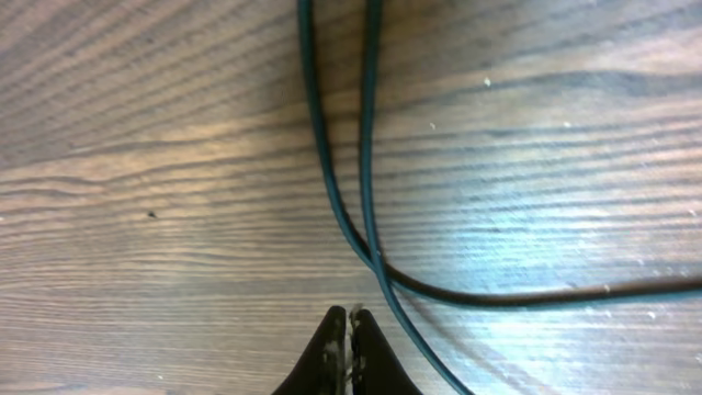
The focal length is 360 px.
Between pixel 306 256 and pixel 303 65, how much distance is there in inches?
3.02

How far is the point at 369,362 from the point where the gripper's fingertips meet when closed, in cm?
3.2

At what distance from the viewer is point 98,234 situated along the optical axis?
17.3 cm

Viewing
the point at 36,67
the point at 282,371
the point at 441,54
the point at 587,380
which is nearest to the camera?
the point at 441,54

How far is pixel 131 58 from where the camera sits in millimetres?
120

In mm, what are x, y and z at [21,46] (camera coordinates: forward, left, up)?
(127, 119, 55)

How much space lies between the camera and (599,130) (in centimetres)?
10.1

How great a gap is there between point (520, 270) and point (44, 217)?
0.219 meters

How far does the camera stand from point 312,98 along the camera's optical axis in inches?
4.44

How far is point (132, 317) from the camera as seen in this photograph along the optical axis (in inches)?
7.92

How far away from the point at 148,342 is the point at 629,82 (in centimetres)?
25.6

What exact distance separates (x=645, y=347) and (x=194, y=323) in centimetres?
20.5

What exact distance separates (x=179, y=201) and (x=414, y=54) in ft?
0.364

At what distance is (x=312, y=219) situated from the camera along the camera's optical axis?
0.455 feet

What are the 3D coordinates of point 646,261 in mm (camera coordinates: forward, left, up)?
(118, -99, -21)

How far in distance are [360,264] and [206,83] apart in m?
0.088

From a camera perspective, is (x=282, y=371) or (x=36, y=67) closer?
(x=36, y=67)

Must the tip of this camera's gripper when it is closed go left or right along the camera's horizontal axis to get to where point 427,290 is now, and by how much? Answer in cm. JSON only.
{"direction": "right", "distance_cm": 3.1}

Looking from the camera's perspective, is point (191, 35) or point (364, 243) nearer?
point (191, 35)

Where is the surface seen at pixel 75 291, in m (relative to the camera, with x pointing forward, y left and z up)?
(0.202, 0.159, -0.053)

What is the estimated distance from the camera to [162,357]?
215mm

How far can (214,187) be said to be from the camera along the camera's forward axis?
0.462 feet

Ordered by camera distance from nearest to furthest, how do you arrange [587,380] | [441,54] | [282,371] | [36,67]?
[441,54], [36,67], [587,380], [282,371]

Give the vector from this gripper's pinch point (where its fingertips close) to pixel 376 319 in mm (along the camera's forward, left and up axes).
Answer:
(64, -12, -21)

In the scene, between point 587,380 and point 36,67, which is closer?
point 36,67

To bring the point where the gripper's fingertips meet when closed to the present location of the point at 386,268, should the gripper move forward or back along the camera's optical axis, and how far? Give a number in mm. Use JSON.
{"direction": "forward", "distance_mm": 48}

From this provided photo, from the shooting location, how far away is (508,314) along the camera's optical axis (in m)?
0.142
